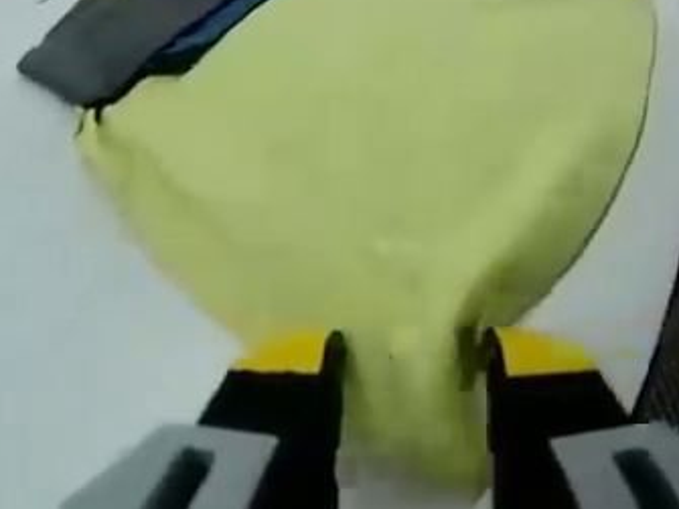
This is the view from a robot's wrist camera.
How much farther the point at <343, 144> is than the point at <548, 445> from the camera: 0.104m.
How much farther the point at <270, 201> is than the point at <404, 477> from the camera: 0.049m.
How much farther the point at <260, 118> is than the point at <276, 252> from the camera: 0.032m.
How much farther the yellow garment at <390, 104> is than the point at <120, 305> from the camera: 0.024m.
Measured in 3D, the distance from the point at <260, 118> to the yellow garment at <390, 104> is 0.060m.
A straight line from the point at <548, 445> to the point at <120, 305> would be 0.152m long.
